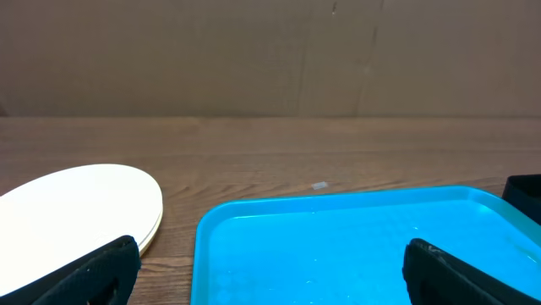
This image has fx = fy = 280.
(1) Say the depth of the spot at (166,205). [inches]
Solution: 14.0 inches
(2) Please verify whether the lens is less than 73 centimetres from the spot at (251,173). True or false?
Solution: true
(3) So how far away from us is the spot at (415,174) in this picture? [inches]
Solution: 17.8 inches
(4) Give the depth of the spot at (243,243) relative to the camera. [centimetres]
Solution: 30.6 centimetres
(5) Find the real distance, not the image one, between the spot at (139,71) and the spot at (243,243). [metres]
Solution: 0.419 metres
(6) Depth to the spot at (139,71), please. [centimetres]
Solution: 53.9 centimetres
